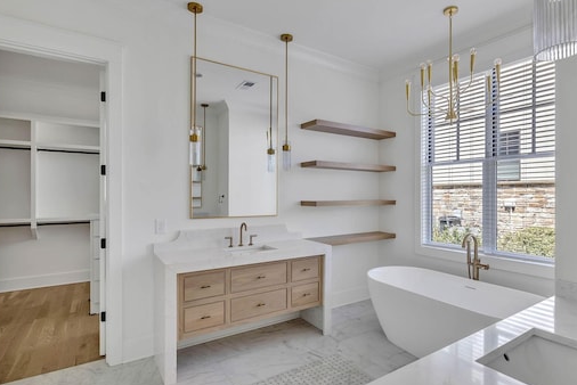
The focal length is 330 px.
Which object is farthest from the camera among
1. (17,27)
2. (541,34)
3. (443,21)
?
(443,21)

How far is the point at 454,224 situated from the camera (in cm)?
327

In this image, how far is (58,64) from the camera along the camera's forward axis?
4.00 metres

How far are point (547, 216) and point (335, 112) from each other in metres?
2.30

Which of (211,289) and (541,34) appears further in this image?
(211,289)

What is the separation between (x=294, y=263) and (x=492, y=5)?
2676 mm

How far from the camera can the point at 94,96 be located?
4.71 m

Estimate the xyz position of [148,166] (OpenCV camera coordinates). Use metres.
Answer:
(-1.12, -0.21, 2.79)

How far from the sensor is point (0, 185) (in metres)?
4.33

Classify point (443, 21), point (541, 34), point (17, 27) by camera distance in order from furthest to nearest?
point (443, 21)
point (17, 27)
point (541, 34)

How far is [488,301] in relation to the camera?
8.58ft

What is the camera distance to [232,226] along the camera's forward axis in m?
3.15

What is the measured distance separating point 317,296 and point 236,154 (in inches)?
60.7

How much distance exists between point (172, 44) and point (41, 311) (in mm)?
3161

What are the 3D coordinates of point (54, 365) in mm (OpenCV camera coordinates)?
(-1760, 1310, 2627)

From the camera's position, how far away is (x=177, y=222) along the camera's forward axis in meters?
2.91

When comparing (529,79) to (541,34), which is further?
(529,79)

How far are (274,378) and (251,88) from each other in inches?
99.3

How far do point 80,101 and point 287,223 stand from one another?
3364 mm

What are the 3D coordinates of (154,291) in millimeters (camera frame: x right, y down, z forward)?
(-1081, 807, 2775)

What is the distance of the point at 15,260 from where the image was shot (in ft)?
14.8

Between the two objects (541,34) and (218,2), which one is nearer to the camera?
(541,34)

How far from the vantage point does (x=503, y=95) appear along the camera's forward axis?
2.86 meters
